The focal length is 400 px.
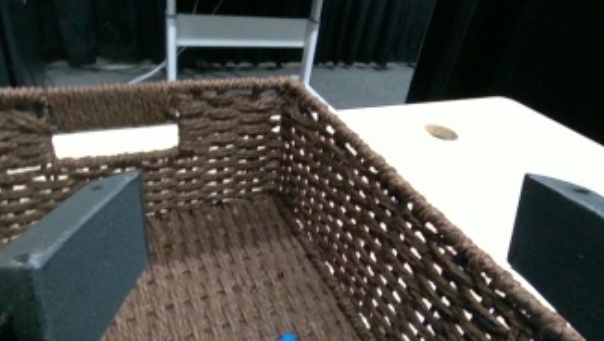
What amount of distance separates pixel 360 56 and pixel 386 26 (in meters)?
0.256

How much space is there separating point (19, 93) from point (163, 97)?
83mm

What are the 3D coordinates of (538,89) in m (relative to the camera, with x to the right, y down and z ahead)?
(0.898, -0.307, 1.535)

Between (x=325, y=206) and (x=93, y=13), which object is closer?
(x=325, y=206)

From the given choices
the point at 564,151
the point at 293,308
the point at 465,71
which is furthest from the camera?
the point at 465,71

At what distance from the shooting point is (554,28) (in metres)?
1.450

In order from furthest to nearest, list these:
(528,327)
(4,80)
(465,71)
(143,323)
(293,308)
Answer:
(465,71)
(4,80)
(293,308)
(143,323)
(528,327)

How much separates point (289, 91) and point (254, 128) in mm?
41

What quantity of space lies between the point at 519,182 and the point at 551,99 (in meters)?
1.234

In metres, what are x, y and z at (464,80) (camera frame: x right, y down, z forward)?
(0.703, -0.391, 1.749)

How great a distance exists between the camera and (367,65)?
2840 millimetres

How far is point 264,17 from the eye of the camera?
223.4 cm

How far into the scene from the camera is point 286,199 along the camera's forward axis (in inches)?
13.73

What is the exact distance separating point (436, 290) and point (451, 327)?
1.9 centimetres

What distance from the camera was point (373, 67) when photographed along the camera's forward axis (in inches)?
112.36

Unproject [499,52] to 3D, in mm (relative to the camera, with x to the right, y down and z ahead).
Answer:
(844, -504, 1722)

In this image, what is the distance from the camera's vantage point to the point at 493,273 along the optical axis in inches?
6.87

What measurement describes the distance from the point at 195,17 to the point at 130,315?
188.7 cm

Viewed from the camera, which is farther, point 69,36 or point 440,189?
point 69,36

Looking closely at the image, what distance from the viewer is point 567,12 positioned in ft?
4.596

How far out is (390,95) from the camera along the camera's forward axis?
2466 mm

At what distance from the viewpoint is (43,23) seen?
1.904m

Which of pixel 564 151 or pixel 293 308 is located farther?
pixel 564 151
